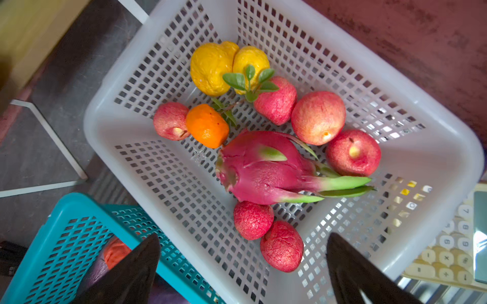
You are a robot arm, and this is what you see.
> If you tore the picture into two strips with a vertical tear separating the orange fruit at (x=207, y=126) from the red apple at (x=354, y=150), which strip would the red apple at (x=354, y=150) be on, the left or right strip?
right
> The arm nudges the orange fruit at (x=207, y=126) directly toward the red apple at (x=354, y=150). In which image direction does the orange fruit at (x=207, y=126) move, right or left?
right
> If the gripper is at the image centre, which way, left or right, must it move in the image to reach the white basket at (x=389, y=223)?
right
